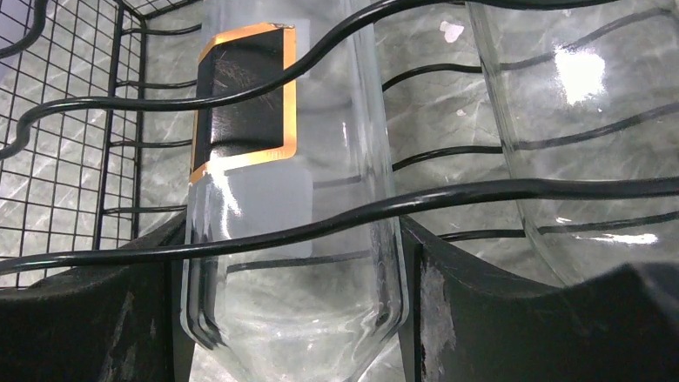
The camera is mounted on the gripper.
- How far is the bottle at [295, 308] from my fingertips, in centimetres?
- Approx. 5.0cm
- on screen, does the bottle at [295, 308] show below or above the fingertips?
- Below
